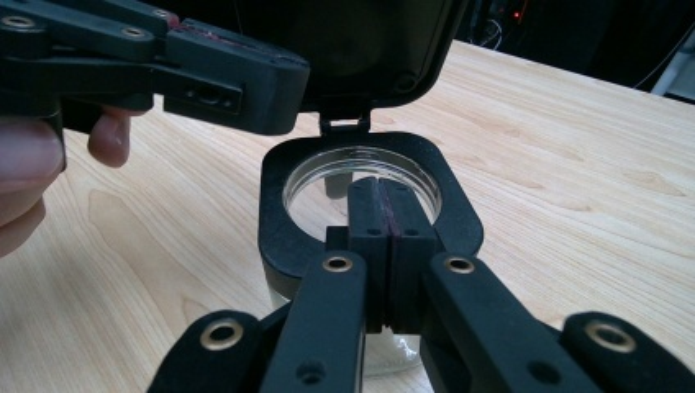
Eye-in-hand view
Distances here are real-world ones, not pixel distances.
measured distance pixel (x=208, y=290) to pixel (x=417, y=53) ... 6.2 inches.
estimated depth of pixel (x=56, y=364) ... 6.4 inches.
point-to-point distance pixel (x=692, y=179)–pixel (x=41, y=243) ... 17.7 inches.
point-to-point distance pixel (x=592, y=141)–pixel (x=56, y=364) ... 15.4 inches.
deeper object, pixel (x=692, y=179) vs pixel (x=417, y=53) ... Pixel (x=692, y=179).
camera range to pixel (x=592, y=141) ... 11.9 inches.
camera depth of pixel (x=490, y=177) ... 10.4 inches.
